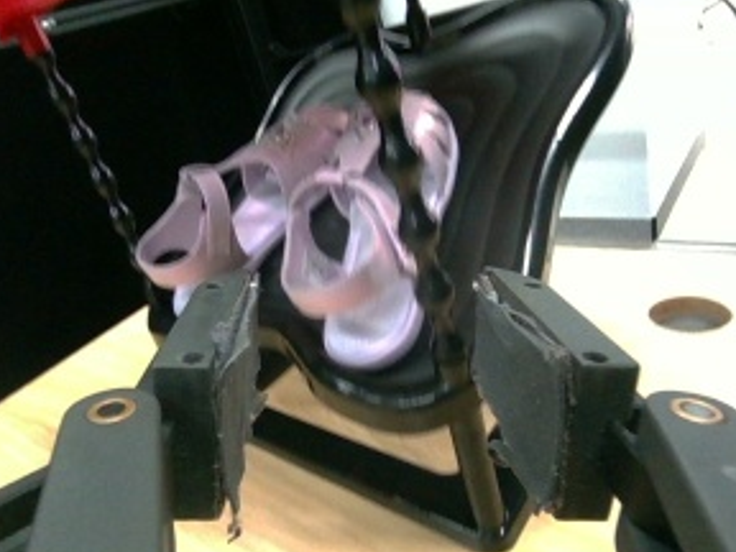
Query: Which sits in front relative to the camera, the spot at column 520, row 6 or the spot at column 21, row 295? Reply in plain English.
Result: The spot at column 520, row 6, by the look of it.
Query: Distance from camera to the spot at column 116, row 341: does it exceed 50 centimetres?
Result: yes
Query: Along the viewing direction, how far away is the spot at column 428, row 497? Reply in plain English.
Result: I'd estimate 31.0 centimetres.
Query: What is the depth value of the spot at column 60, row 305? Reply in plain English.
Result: It's about 115.7 centimetres away.
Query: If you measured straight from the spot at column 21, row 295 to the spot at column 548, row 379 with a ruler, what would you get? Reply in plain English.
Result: About 126.1 centimetres.
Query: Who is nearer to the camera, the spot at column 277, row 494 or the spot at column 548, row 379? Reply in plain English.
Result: The spot at column 548, row 379, by the look of it.
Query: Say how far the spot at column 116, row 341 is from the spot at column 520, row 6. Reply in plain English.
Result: approx 51.8 centimetres
